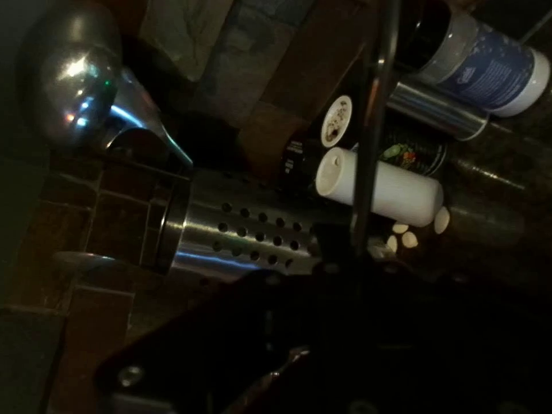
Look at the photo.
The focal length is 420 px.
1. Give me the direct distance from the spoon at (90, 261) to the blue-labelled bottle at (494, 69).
28.9 centimeters.
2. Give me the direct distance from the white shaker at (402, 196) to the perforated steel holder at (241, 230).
12.3 centimeters.
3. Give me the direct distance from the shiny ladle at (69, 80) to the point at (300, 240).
19.6 centimeters.
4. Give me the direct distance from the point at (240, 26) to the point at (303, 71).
5.8 centimeters.
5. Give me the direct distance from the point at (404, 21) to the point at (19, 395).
35.3 centimeters.
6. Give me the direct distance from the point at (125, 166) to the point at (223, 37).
17.3 centimeters.
